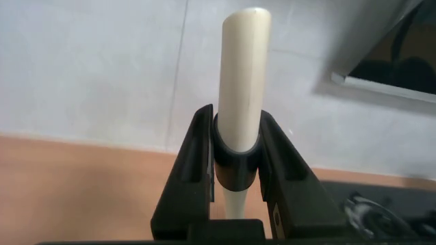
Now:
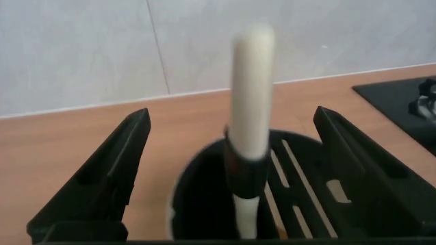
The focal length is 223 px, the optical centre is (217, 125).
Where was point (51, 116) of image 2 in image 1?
[52, 146]
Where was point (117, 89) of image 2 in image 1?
[118, 132]
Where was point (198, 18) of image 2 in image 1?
[204, 97]
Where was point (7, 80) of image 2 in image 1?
[18, 104]
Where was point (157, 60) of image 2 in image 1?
[161, 118]
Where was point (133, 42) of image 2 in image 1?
[146, 101]
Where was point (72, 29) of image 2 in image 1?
[98, 80]
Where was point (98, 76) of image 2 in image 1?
[105, 118]
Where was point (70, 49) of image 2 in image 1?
[89, 94]
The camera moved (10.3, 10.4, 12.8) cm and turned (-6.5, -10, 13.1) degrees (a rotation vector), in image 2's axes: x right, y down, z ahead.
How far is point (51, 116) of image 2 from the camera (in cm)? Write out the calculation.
In image 1: (52, 146)
Lens distortion: small
Without the rotation = (52, 146) rotated by (6.5, 10, -13.1) degrees = (112, 149)
Shift in x = 112 - 51 = 61 px
Pixels from centre = 112 - 217 = -105 px
Depth = (focal length * move right - pixels from centre * move ahead) / shift = (223 * 10.3 - (-105) * 12.8) / 61 = (2296.9 - (-1344)) / 61 = 3640.9 / 61 = 59.7 cm
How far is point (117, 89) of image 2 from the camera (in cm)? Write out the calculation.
In image 1: (118, 132)
Lens distortion: small
Without the rotation = (118, 132) rotated by (6.5, 10, -13.1) degrees = (163, 124)
Shift in x = 163 - 117 = 46 px
Pixels from centre = 163 - 217 = -54 px
Depth = (focal length * move right - pixels from centre * move ahead) / shift = (223 * 10.3 - (-54) * 12.8) / 46 = (2296.9 - (-691.2)) / 46 = 2988.1 / 46 = 65.0 cm
